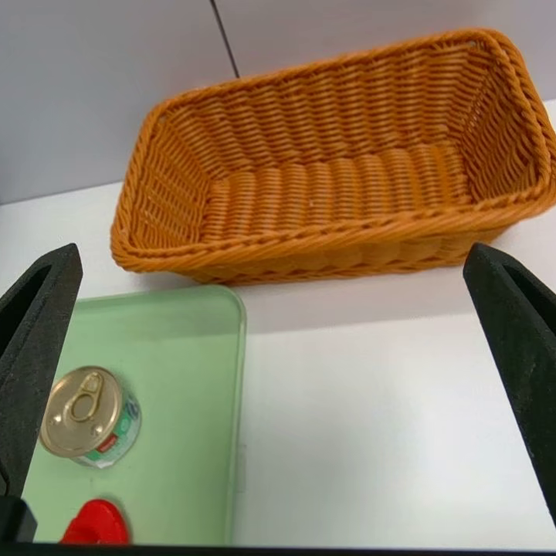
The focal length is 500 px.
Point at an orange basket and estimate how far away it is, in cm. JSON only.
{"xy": [335, 168], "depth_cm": 45.2}
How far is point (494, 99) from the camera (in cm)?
36.5
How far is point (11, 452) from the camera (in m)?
0.08
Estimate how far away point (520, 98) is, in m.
0.33
